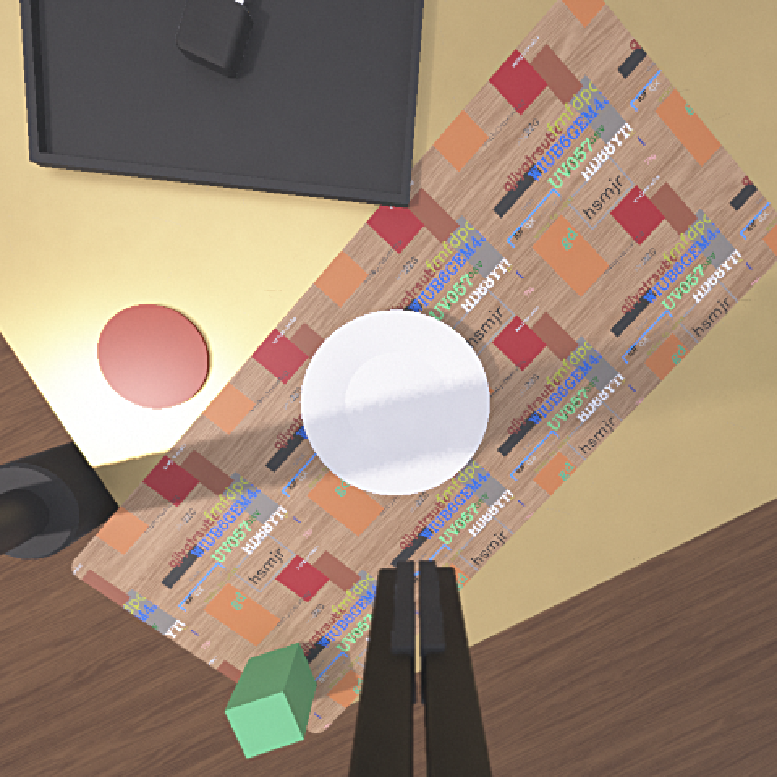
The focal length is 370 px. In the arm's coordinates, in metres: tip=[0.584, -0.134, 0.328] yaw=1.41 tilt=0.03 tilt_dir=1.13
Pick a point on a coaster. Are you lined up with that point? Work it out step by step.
Coaster: pixel (152, 356)
Where the gripper would land: (405, 414)
Offset right in the image ≈ -0.222 m
Offset up in the image ≈ 0.055 m
Image right, in the arm's axes = (cos(yaw), sin(yaw)) = (cos(1.41), sin(1.41)) = (0.160, 0.987)
Image up, in the arm's axes = (-sin(yaw), cos(yaw)) = (-0.987, 0.160)
Move = offset right × image right + offset up × image up = -0.222 × (0.160, 0.987) + 0.055 × (-0.987, 0.160) = (-0.090, -0.210) m
New position = tip + move = (0.584, -0.134) + (-0.090, -0.210) = (0.494, -0.344) m
Distance to move = √((-0.090)² + (-0.210)²) = 0.228 m
Lined up (within 0.02 m)? 0.228 ≥ 0.02, so no
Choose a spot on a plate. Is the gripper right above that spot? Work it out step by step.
Plate: pixel (395, 402)
Where the gripper would land: (405, 414)
Offset right in the image ≈ -0.009 m
Offset up in the image ≈ 0.012 m
Image right, in the arm's axes = (cos(yaw), sin(yaw)) = (cos(1.41), sin(1.41)) = (0.160, 0.987)
Image up, in the arm's axes = (-sin(yaw), cos(yaw)) = (-0.987, 0.160)
Move = offset right × image right + offset up × image up = -0.009 × (0.160, 0.987) + 0.012 × (-0.987, 0.160) = (-0.013, -0.007) m
New position = tip + move = (0.584, -0.134) + (-0.013, -0.007) = (0.571, -0.141) m
Distance to move = √((-0.013)² + (-0.007)²) = 0.015 m
Lined up (within 0.02 m)? 0.015 < 0.02, so yes
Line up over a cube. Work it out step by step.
Cube: pixel (272, 700)
Where the gripper would land: (405, 414)
Offset right in the image ≈ -0.120 m
Offset up in the image ≈ -0.243 m
Image right, in the arm's axes = (cos(yaw), sin(yaw)) = (cos(1.41), sin(1.41)) = (0.160, 0.987)
Image up, in the arm's axes = (-sin(yaw), cos(yaw)) = (-0.987, 0.160)
Move = offset right × image right + offset up × image up = -0.120 × (0.160, 0.987) + (-0.243) × (-0.987, 0.160) = (0.221, -0.157) m
New position = tip + move = (0.584, -0.134) + (0.221, -0.157) = (0.805, -0.291) m
Distance to move = √(0.221² + (-0.157)²) = 0.271 m
Lined up already (within 0.02 m)? 0.271 ≥ 0.02, so no
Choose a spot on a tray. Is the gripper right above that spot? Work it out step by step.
Tray: pixel (212, 128)
Where the gripper would land: (405, 414)
Offset right in the image ≈ -0.153 m
Offset up in the image ≈ 0.241 m
Image right, in the arm's axes = (cos(yaw), sin(yaw)) = (cos(1.41), sin(1.41)) = (0.160, 0.987)
Image up, in the arm's axes = (-sin(yaw), cos(yaw)) = (-0.987, 0.160)
Move = offset right × image right + offset up × image up = -0.153 × (0.160, 0.987) + 0.241 × (-0.987, 0.160) = (-0.262, -0.112) m
New position = tip + move = (0.584, -0.134) + (-0.262, -0.112) = (0.322, -0.246) m
Distance to move = √((-0.262)² + (-0.112)²) = 0.285 m
Lined up (within 0.02 m)? 0.285 ≥ 0.02, so no
